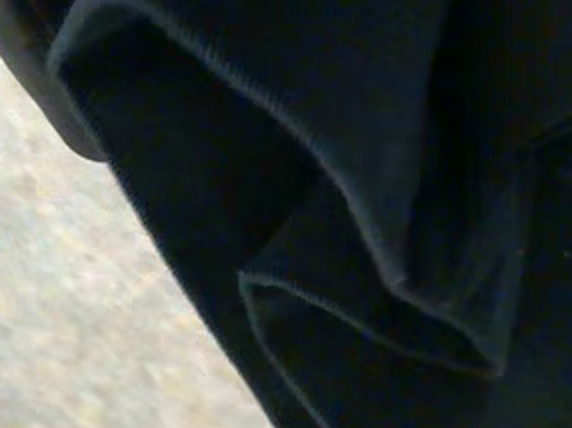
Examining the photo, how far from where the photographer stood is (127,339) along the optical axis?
2.438 feet

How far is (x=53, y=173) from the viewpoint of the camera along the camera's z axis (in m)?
0.718

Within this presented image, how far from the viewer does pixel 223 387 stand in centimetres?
77.4

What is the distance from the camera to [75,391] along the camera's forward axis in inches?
28.68

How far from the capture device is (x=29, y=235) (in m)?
0.713

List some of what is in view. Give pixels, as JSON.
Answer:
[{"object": "garment", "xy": [553, 273]}]
